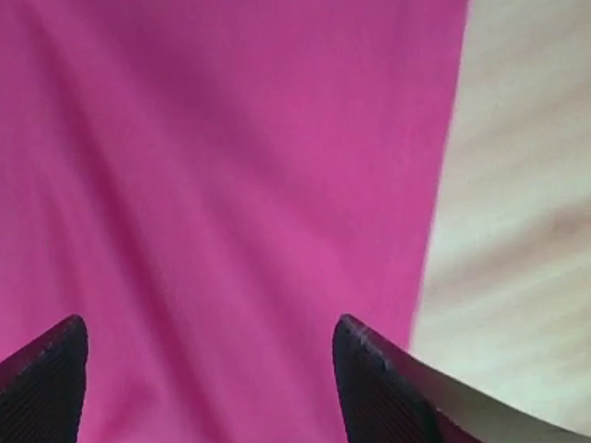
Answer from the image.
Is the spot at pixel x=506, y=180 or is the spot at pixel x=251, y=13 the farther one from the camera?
the spot at pixel x=506, y=180

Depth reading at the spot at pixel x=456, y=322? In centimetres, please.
27.8 centimeters

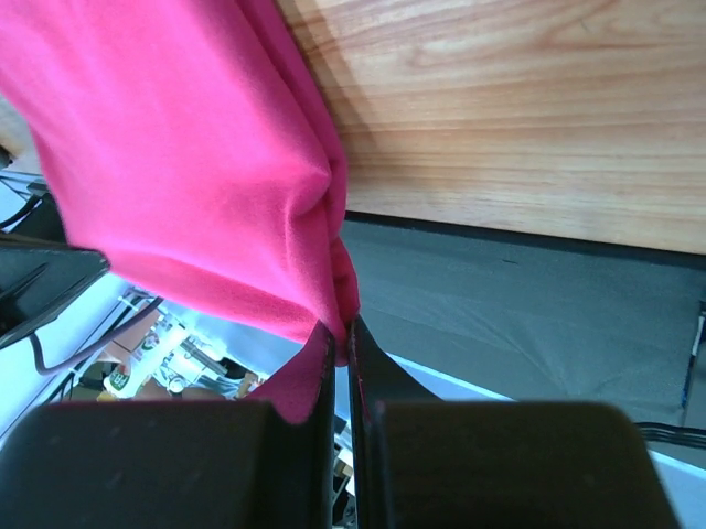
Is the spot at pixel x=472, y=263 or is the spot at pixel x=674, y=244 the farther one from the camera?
the spot at pixel x=472, y=263

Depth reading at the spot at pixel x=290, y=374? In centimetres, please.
9.1 centimeters

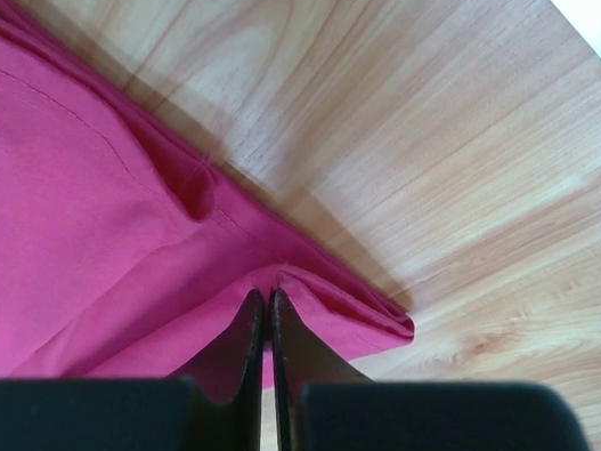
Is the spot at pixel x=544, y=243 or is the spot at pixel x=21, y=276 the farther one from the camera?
the spot at pixel x=21, y=276

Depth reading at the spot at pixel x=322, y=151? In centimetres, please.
14.4 centimeters

